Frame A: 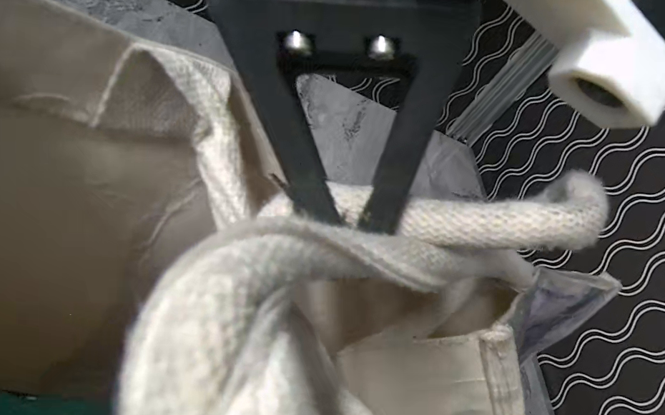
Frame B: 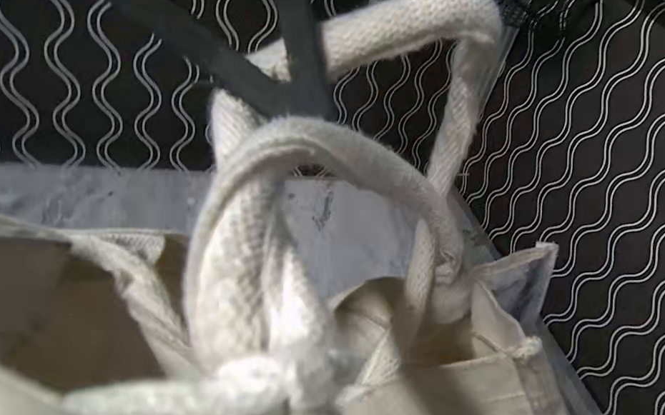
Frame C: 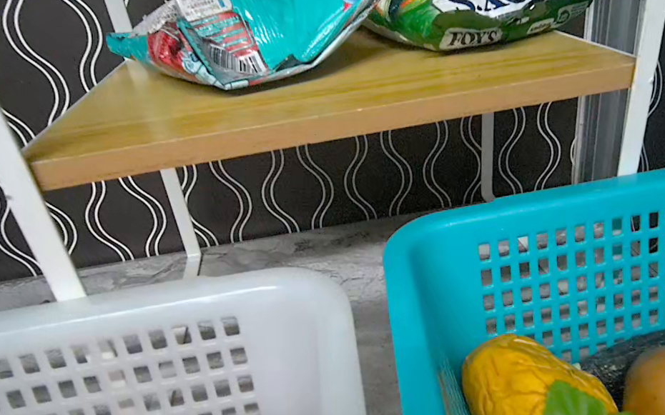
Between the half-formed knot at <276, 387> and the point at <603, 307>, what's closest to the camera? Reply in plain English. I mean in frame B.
Out of the half-formed knot at <276, 387> and the point at <603, 307>, closest to the camera is the half-formed knot at <276, 387>.
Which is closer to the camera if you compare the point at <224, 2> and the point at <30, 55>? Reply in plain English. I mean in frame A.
The point at <224, 2> and the point at <30, 55> differ in depth, and the closer of them is the point at <224, 2>.
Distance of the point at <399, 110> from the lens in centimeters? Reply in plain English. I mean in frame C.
Relative to the camera, the point at <399, 110> sits at a depth of 22.3 centimetres.
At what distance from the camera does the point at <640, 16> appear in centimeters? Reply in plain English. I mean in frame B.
The distance between the lens and the point at <640, 16> is 50.4 centimetres.
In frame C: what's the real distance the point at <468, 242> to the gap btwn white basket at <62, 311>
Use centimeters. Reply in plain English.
The distance separating the point at <468, 242> and the gap btwn white basket at <62, 311> is roughly 18.3 centimetres.
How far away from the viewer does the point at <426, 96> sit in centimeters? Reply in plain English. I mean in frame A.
From the lens, the point at <426, 96> is about 12.8 centimetres away.
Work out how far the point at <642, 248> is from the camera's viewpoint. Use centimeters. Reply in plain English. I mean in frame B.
The depth of the point at <642, 248> is 49.3 centimetres.
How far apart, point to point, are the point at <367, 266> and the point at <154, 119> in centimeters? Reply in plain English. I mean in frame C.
A straight line from the point at <367, 266> to the point at <154, 119> would be 21.1 centimetres long.
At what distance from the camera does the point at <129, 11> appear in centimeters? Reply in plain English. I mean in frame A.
The picture puts the point at <129, 11> at a depth of 55.3 centimetres.
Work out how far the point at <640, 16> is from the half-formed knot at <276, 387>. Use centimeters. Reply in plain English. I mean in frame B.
In the real scene, the point at <640, 16> and the half-formed knot at <276, 387> are separated by 60.6 centimetres, point to point.
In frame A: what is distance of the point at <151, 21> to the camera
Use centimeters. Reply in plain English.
Looking through the camera, the point at <151, 21> is about 56.7 centimetres away.
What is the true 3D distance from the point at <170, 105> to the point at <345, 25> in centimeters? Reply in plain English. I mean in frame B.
The real-world distance between the point at <170, 105> and the point at <345, 25> is approximately 54.4 centimetres.
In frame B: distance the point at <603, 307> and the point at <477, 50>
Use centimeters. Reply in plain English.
The distance separating the point at <603, 307> and the point at <477, 50> is roughly 50.6 centimetres.
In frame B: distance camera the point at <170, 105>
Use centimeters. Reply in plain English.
The camera sees the point at <170, 105> at a depth of 65.7 centimetres.
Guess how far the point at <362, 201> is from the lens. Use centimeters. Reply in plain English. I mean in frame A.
The camera is separated from the point at <362, 201> by 14.6 centimetres.
